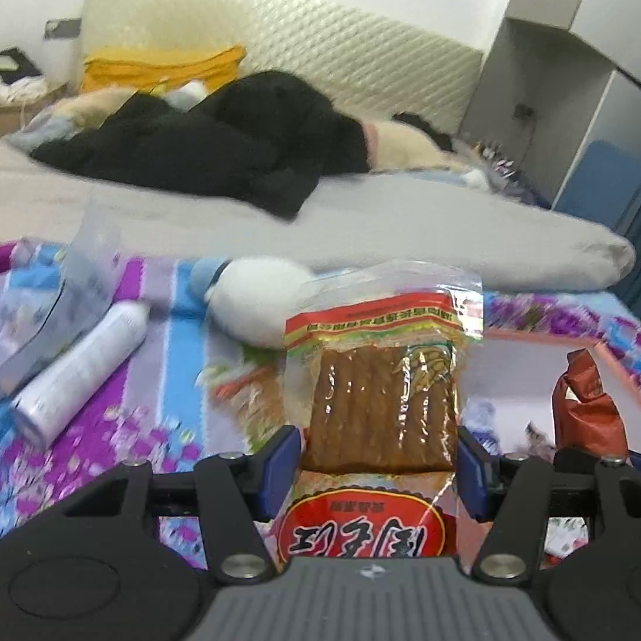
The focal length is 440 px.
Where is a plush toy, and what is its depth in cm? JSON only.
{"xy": [249, 294], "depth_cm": 49.6}
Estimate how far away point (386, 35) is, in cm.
162.4
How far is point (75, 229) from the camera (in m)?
0.525
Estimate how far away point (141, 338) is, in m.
0.481
